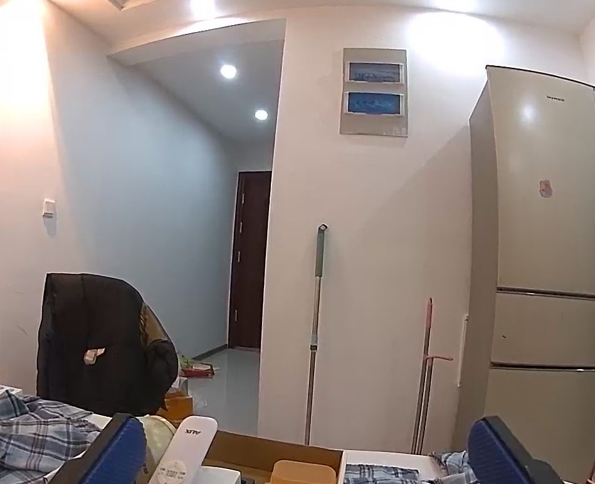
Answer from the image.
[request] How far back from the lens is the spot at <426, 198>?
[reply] I'd say 5.5 feet.
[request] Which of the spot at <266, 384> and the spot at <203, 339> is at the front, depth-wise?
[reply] It looks like the spot at <266, 384> is nearer.
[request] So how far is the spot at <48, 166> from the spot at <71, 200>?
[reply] Somewhere around 0.9 feet.
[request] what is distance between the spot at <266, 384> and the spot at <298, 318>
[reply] Estimated: 1.2 feet.
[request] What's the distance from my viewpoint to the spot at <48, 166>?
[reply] Around 6.1 feet.
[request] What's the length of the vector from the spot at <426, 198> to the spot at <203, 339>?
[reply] approx 9.8 feet
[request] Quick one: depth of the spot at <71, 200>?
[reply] Its depth is about 6.8 feet.
